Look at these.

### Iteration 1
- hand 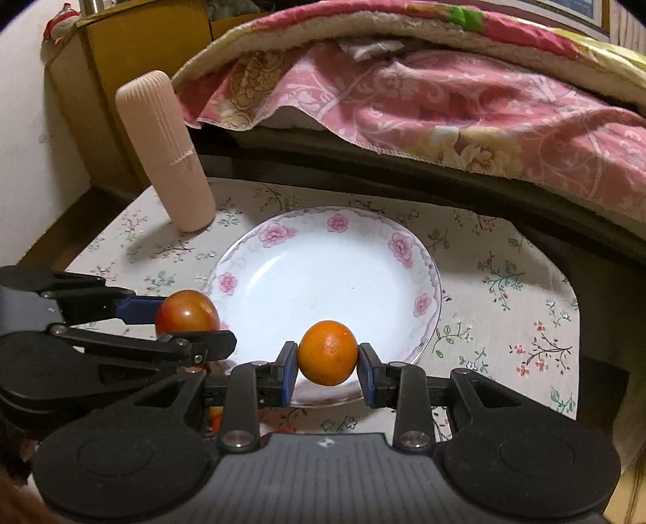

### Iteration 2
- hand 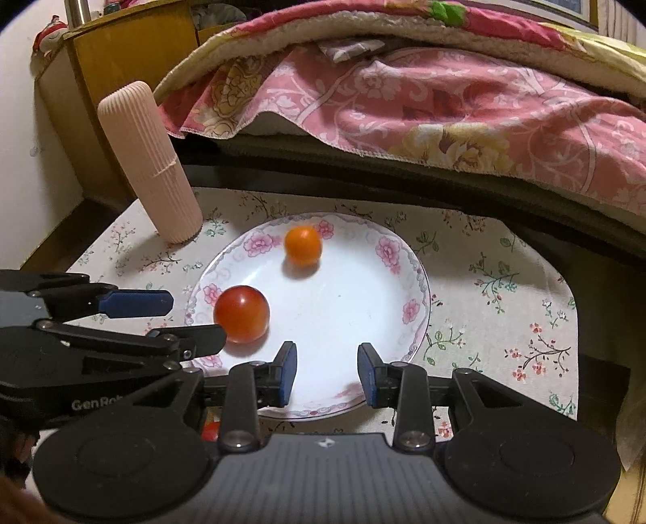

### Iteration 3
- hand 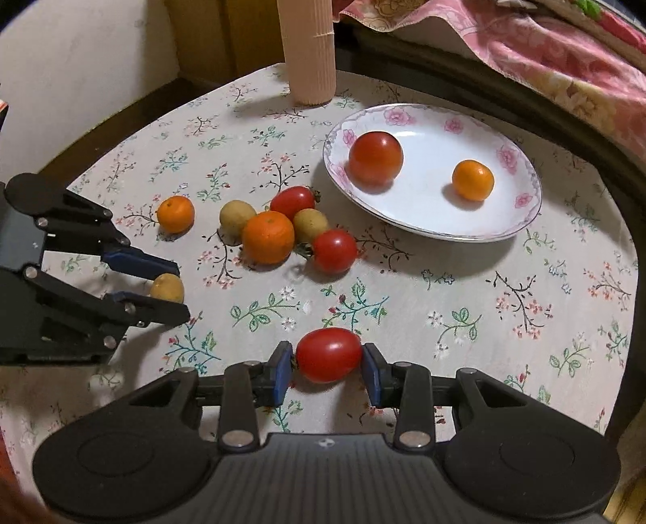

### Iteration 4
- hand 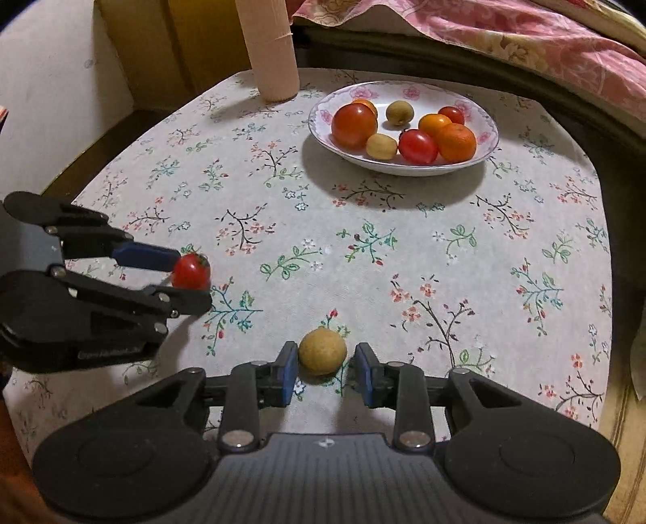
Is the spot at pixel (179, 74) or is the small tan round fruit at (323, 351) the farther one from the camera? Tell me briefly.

The spot at pixel (179, 74) is farther.

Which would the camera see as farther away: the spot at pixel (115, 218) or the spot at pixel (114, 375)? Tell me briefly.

The spot at pixel (115, 218), by depth.

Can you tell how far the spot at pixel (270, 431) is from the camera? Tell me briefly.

The depth is 5.9 in.

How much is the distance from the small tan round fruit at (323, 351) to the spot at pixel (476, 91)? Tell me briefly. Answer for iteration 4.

Somewhere around 13.3 in.

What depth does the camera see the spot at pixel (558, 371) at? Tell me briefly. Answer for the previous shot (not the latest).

5.8 in, roughly.

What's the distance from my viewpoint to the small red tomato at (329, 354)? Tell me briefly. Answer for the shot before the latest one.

5.1 in from the camera.

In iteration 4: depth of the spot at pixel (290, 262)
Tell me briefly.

Around 8.3 in.

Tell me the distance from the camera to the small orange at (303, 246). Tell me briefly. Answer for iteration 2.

9.6 in, roughly.

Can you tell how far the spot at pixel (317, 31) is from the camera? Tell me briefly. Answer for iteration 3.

Close to 9.3 in.

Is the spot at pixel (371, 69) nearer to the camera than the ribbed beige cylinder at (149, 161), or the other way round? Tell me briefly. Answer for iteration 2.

The closer one is the spot at pixel (371, 69).

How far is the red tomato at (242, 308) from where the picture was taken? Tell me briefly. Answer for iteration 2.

Estimated at 7.9 in.

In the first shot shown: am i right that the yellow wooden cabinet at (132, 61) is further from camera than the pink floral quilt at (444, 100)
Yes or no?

Yes

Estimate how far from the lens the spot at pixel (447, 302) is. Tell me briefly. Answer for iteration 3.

7.2 in, roughly.

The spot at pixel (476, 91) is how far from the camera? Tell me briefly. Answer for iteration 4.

About 10.6 in from the camera.

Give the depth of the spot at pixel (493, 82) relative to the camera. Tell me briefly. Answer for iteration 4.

It's 9.9 in away.

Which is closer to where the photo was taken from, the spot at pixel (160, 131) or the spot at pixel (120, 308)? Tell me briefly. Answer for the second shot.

Going with the spot at pixel (120, 308).

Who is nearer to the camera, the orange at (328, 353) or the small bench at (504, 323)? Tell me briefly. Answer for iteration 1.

It looks like the orange is nearer.

